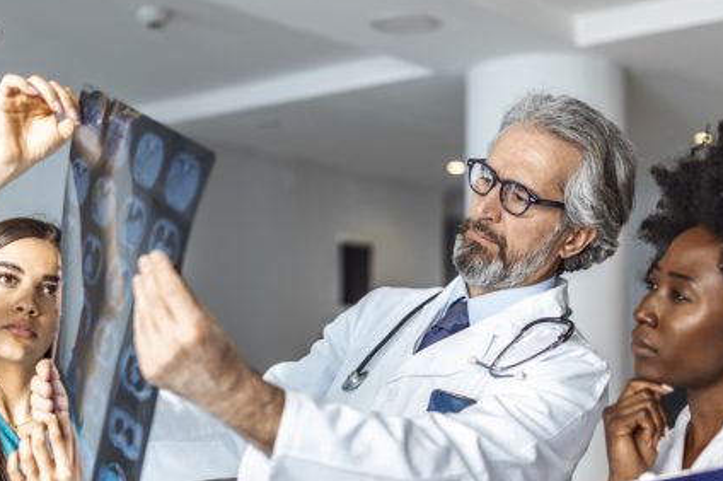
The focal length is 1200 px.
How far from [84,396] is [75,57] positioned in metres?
4.86

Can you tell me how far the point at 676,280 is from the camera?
155 centimetres

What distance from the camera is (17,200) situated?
758 cm

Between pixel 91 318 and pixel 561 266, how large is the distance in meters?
0.83

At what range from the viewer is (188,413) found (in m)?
1.61

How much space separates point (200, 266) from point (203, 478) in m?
6.04

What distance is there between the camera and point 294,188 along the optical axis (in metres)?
8.29

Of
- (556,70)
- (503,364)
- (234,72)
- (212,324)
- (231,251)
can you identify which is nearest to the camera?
(212,324)

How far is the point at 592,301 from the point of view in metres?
5.18

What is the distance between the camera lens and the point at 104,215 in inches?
46.7

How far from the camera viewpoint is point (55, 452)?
1.46m

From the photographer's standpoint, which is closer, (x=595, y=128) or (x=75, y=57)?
(x=595, y=128)

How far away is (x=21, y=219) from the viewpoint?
1.92 meters

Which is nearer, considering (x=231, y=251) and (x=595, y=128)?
(x=595, y=128)

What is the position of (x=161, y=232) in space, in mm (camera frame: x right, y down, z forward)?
(-181, -7, 1101)

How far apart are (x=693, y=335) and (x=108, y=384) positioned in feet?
2.45

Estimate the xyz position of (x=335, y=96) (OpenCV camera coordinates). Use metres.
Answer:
(-0.13, -0.74, 6.23)

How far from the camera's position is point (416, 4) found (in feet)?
14.8

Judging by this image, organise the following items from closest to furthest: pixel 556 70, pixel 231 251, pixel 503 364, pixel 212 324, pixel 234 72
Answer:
pixel 212 324
pixel 503 364
pixel 556 70
pixel 234 72
pixel 231 251

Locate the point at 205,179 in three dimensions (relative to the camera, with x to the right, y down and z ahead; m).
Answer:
(-0.14, -0.05, 1.10)

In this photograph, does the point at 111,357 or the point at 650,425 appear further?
the point at 650,425

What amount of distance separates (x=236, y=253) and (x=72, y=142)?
6.46m

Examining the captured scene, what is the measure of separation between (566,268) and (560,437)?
0.53 meters
